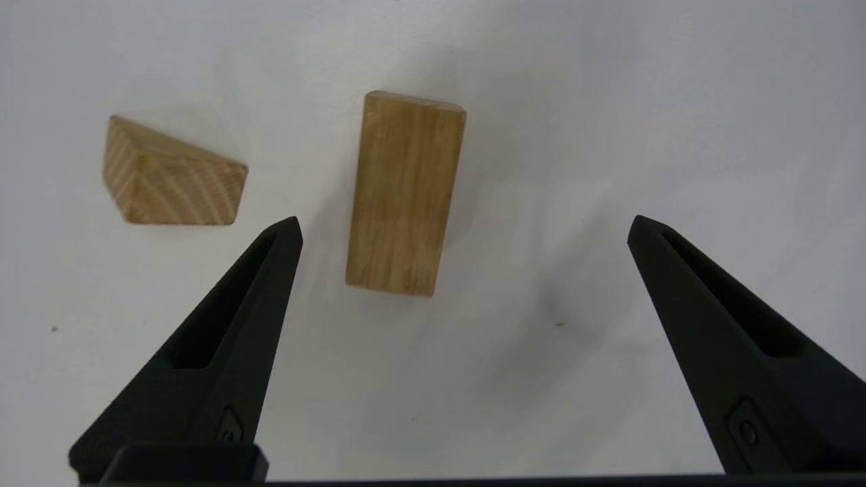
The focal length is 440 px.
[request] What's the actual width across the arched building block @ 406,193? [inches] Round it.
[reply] Looks like 1 inch.
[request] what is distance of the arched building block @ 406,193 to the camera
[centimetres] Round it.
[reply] Depth: 13 centimetres.
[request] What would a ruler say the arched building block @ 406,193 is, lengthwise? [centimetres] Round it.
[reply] I'd guess 6 centimetres.
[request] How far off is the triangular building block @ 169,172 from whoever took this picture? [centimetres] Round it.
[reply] Looks like 14 centimetres.
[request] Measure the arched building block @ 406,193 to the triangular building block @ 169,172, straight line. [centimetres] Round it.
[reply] 8 centimetres
